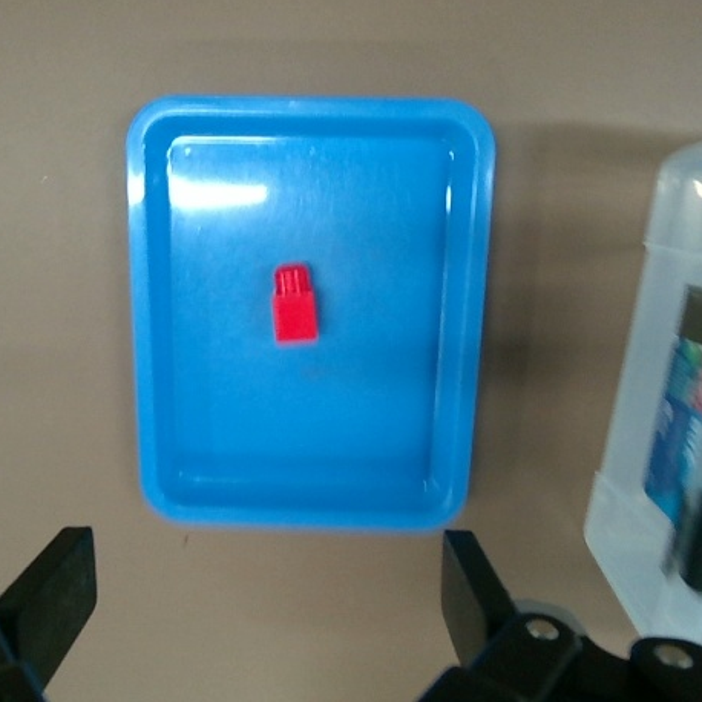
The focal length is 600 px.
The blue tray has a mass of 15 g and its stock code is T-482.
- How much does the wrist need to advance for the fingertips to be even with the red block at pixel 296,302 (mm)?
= 287
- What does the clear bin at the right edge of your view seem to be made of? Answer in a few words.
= Translucent plastic
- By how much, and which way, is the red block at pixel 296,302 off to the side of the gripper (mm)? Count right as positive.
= 3
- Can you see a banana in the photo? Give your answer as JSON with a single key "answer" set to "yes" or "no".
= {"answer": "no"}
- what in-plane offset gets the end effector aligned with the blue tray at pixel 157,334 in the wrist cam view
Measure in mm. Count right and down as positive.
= [-106, -40]
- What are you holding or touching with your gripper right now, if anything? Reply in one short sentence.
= My gripper isn't holding anything.
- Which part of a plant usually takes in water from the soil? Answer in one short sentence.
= The roots usually take in water from the soil.
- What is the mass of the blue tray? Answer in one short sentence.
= The blue tray has a mass of 15 g.
